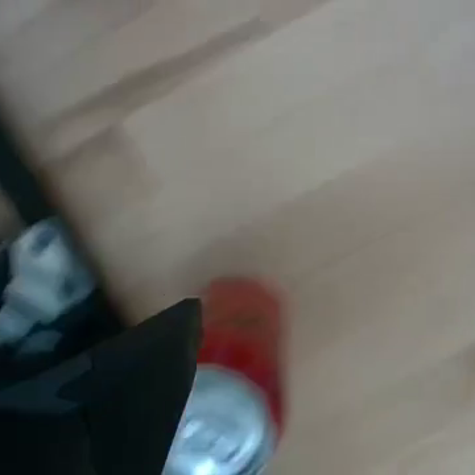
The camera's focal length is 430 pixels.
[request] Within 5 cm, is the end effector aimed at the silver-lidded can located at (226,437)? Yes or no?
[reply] No.
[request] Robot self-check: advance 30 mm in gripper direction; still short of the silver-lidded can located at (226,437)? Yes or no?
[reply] Yes.
